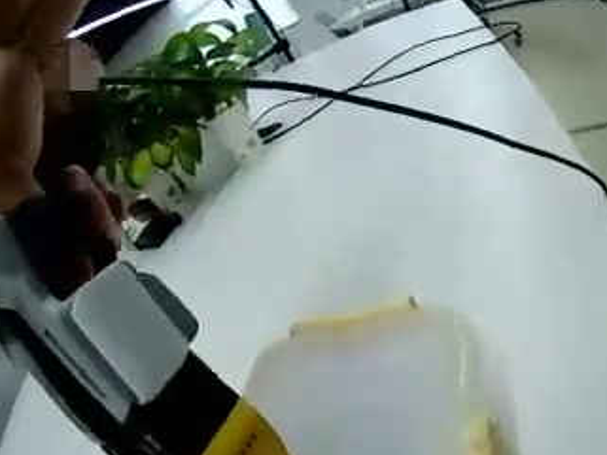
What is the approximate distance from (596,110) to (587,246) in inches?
84.78

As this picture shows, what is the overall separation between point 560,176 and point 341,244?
0.20 meters

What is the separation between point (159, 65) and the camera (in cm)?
62.4

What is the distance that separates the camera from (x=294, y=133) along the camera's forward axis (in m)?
0.75

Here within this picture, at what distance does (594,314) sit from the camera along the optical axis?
6.83 inches

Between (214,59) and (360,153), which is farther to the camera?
(214,59)

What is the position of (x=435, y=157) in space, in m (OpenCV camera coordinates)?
(0.131, -0.076, 0.396)

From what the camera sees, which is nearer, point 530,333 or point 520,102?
point 530,333

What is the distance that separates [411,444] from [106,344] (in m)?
0.16

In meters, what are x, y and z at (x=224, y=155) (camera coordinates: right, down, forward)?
(-0.149, -0.135, 0.726)

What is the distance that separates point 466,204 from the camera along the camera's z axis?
30.9 cm

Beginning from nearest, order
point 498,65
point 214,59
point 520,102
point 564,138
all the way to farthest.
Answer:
1. point 564,138
2. point 520,102
3. point 498,65
4. point 214,59

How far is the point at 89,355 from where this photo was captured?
0.285 ft

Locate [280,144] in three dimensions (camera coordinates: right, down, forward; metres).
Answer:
(-0.047, -0.153, 0.731)

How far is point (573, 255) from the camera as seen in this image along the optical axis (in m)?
0.21

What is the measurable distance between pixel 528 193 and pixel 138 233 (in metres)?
0.76

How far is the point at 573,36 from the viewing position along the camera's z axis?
278.7cm

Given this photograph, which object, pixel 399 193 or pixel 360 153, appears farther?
pixel 360 153

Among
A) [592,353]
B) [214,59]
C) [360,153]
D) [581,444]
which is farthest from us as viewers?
[214,59]

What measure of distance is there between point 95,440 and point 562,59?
3377 millimetres

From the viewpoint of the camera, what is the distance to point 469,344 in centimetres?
20.5

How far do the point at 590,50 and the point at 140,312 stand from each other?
140.21 inches

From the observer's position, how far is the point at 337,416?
0.22m
